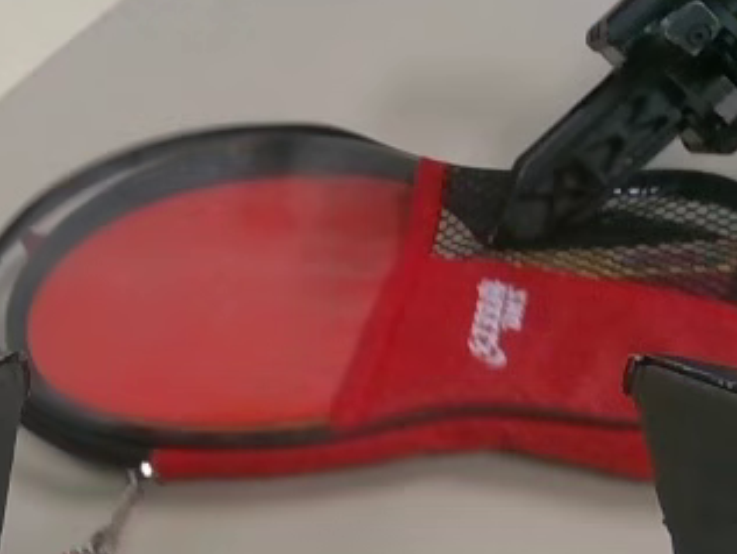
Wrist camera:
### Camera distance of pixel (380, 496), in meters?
0.284 m

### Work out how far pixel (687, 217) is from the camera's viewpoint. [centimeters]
34.8 cm

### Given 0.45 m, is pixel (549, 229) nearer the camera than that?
yes

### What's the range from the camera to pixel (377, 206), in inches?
15.7 in

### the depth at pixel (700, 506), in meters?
0.093 m

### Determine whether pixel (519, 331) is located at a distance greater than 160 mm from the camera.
yes

